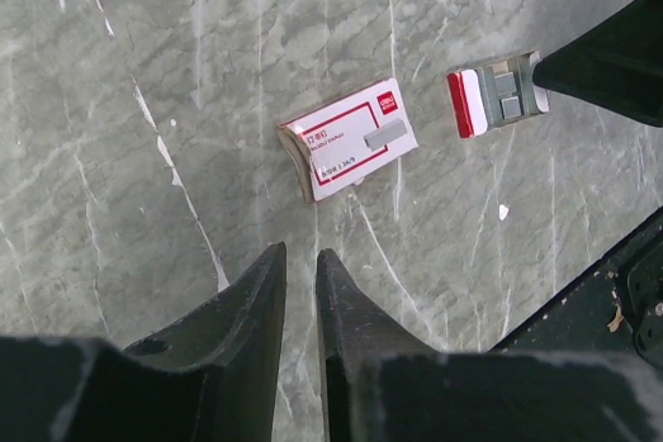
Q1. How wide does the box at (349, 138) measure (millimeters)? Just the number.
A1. 38

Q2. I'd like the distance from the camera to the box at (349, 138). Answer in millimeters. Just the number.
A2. 240

